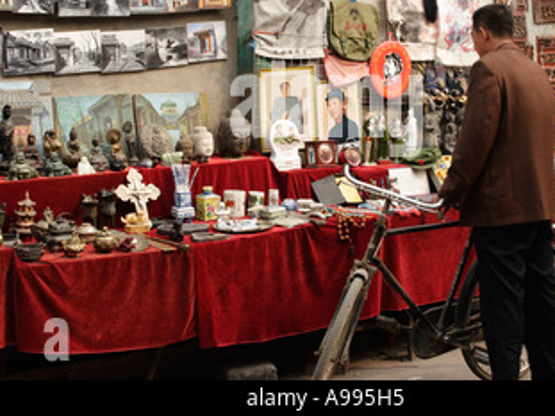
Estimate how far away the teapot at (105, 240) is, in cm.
506.2
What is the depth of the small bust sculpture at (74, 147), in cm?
574.2
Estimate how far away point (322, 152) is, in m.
6.980
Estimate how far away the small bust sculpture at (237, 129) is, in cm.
658.6
